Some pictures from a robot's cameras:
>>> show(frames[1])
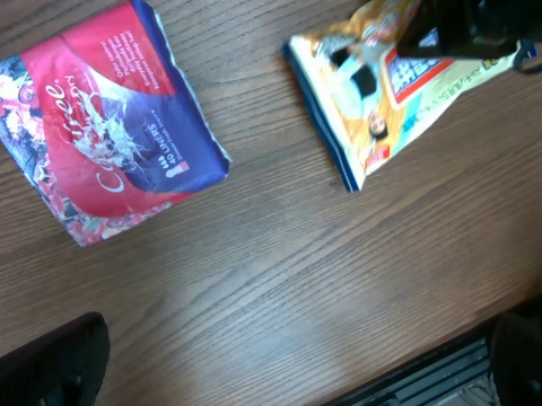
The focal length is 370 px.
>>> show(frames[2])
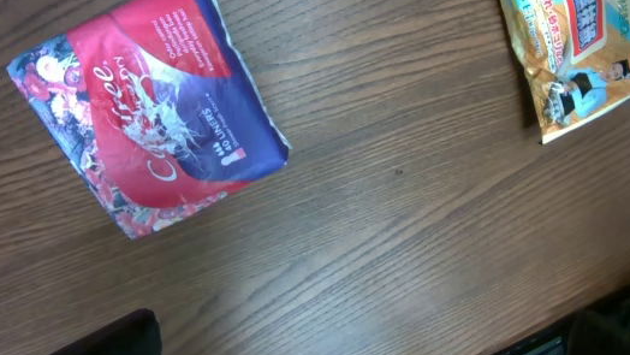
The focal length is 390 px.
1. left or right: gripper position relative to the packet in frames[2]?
left
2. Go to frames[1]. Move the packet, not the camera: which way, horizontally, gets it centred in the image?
right
